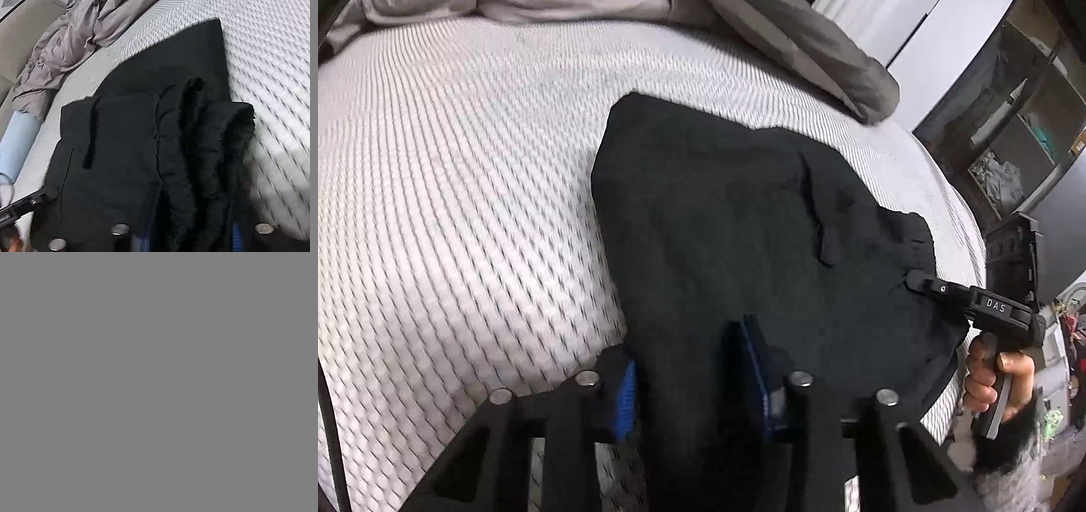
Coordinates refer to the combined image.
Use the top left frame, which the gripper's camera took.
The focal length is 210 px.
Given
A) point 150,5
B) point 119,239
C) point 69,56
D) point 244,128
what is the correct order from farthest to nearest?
point 69,56, point 150,5, point 244,128, point 119,239

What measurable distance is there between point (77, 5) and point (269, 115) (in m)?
1.034

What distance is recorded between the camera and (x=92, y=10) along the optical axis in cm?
61.0

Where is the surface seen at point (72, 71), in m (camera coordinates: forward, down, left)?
(0.853, -0.237, 0.364)

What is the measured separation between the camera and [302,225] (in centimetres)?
7.9

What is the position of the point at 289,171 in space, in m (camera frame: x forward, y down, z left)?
(0.099, 0.025, -0.075)

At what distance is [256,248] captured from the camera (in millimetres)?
65

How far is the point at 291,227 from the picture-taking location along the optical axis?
8.3cm

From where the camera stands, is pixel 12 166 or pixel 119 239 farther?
pixel 12 166

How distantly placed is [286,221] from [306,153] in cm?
4.0

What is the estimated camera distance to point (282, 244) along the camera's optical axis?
0.062 metres

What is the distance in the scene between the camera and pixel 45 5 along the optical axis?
159.2cm

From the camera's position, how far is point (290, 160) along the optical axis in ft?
0.334

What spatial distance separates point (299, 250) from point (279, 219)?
0.107ft

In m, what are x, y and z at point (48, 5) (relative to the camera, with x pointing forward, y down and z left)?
(1.618, -1.153, 1.073)

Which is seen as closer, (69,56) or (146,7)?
(146,7)

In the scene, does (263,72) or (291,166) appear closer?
(291,166)

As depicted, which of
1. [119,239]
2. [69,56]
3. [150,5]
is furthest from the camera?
[69,56]

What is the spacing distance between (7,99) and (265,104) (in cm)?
157.2

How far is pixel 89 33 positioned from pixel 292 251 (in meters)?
0.760

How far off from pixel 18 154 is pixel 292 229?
1.062 meters

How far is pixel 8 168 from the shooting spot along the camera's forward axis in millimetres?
809

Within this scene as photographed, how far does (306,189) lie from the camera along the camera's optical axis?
86 millimetres
